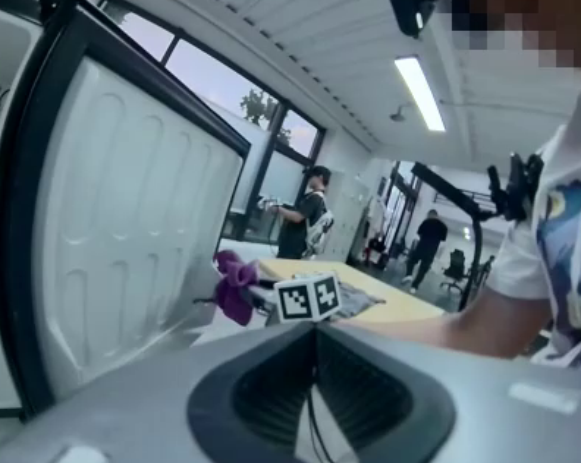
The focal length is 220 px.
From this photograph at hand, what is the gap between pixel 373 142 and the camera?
11.606 feet

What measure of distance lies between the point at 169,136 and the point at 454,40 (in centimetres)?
205.8

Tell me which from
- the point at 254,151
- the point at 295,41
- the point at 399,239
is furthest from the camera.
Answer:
the point at 399,239

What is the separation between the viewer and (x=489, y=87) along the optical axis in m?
1.304

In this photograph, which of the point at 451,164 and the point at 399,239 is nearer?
the point at 451,164

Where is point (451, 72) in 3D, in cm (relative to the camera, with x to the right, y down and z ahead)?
(124.1, -124.3, 123.8)

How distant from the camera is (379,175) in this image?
398.0 cm

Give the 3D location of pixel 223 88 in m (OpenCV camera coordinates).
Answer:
(-0.774, -1.598, 2.188)

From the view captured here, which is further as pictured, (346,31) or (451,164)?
(451,164)

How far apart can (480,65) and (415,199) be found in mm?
3029

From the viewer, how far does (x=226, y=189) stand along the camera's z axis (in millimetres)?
428

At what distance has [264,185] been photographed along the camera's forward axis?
2930 millimetres

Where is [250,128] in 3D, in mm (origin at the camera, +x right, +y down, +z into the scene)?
(-510, -1271, 2566)

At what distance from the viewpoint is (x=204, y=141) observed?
0.316 m

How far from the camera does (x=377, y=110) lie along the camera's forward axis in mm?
2641

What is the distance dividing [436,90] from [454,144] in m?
1.154

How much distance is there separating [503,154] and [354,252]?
2.685 meters

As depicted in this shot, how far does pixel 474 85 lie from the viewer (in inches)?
54.83

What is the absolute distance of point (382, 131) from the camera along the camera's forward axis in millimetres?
3161

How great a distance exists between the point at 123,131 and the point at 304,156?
3195mm

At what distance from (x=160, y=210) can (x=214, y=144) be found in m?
0.139

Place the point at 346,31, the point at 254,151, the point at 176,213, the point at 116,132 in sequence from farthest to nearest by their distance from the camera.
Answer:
the point at 254,151, the point at 346,31, the point at 176,213, the point at 116,132

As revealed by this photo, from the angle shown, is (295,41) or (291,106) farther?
(291,106)
